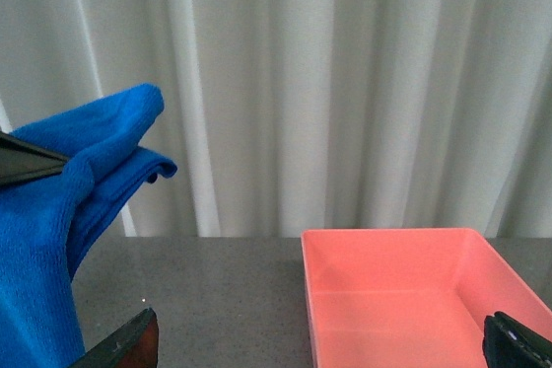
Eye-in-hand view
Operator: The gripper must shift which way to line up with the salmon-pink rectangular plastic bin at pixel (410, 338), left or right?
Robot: I'm going with right.
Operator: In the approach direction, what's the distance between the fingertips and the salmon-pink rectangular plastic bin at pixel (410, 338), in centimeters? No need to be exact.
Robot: The salmon-pink rectangular plastic bin at pixel (410, 338): 29 cm.
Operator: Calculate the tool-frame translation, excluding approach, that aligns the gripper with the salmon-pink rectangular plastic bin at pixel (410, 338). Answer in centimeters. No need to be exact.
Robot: The alignment correction needed for the salmon-pink rectangular plastic bin at pixel (410, 338) in the gripper frame is 15 cm to the right and 29 cm down.
